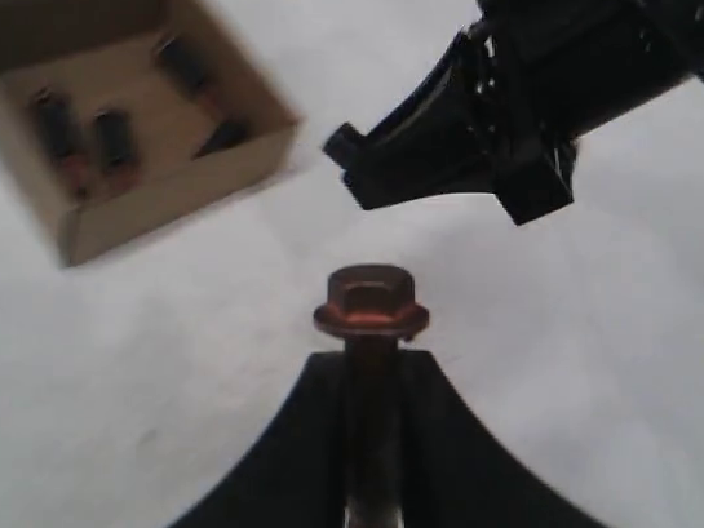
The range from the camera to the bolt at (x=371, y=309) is 10.4 centimeters.
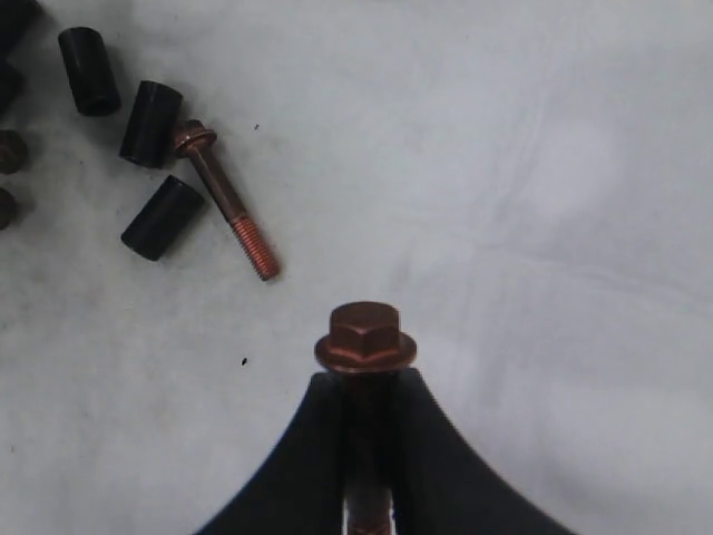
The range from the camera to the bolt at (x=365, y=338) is 9.4 centimeters.
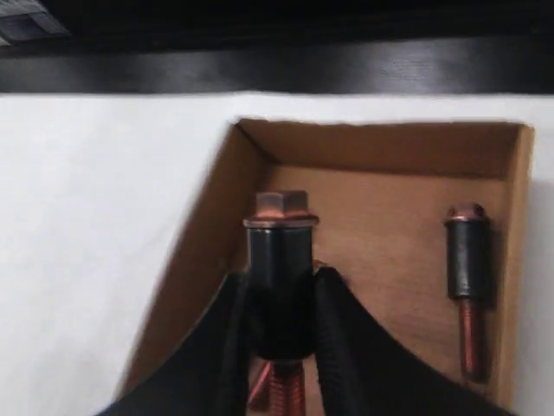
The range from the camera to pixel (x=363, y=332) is 8.9 centimeters.
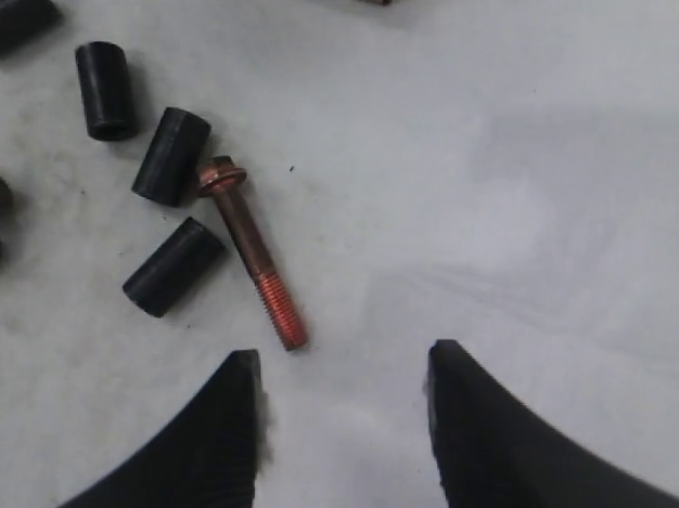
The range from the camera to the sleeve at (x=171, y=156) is 18.9 centimeters.
